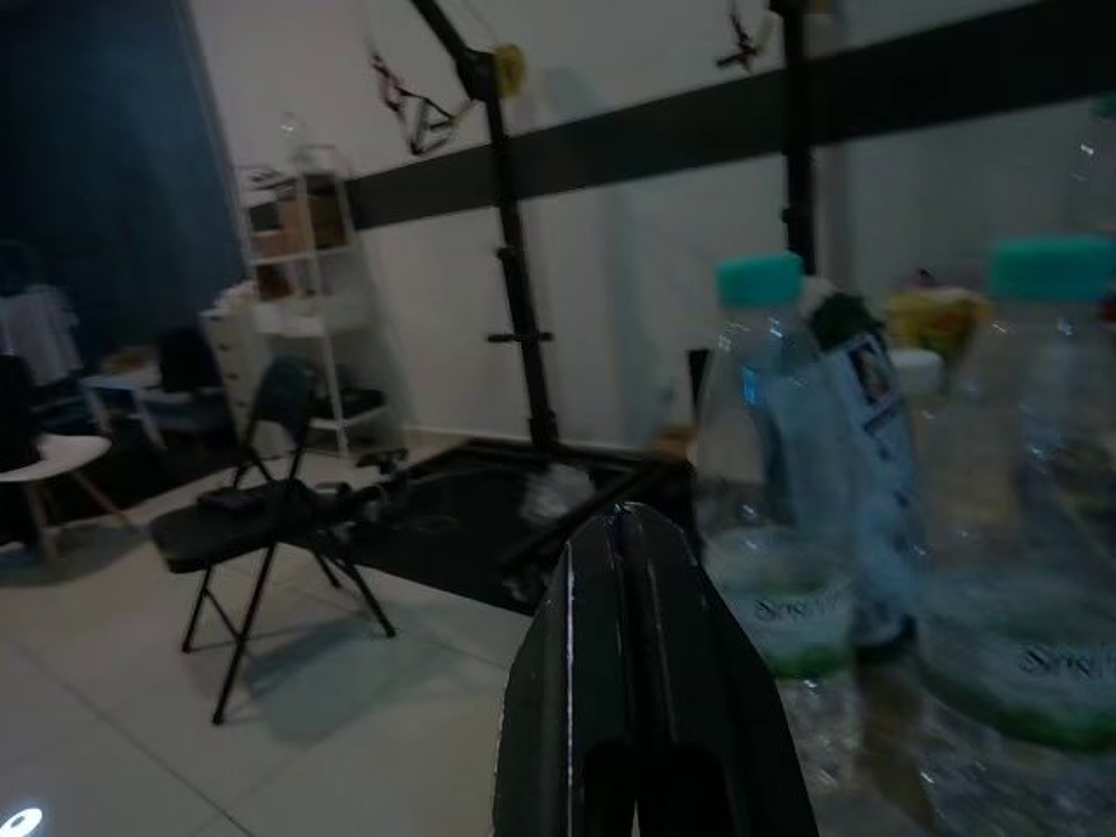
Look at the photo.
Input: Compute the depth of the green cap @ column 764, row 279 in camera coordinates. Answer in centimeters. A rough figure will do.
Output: 25
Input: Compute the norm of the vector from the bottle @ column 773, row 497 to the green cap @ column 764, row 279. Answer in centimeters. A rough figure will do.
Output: 8
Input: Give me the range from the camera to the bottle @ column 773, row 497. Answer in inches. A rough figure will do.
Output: 10
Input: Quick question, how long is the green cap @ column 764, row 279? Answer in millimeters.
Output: 29
